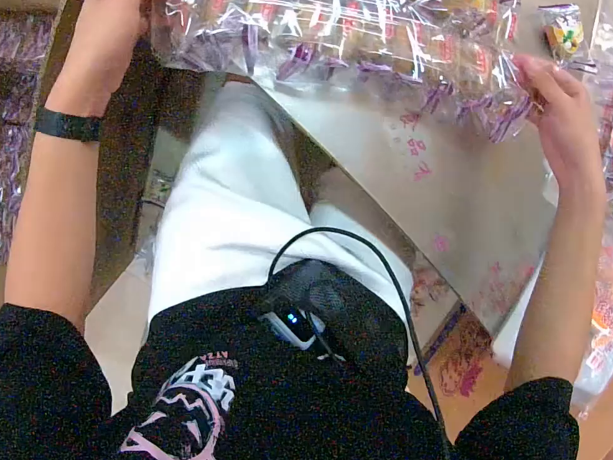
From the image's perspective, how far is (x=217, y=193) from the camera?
45.0cm

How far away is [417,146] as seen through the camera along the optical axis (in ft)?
1.29

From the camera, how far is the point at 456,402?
3.000ft

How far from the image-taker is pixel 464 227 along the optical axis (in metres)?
0.43

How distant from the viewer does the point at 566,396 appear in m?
0.29

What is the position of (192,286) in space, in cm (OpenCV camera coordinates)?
(-13.6, 6.8, 44.0)

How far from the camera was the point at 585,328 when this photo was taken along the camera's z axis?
294 millimetres

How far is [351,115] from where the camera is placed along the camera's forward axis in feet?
1.25

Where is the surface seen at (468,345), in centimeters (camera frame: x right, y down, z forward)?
(47.7, 33.5, 101.1)

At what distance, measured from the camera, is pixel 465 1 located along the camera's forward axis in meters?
0.30

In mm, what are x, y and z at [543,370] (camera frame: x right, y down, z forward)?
(244, 142, 316)

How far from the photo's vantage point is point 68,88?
0.23m
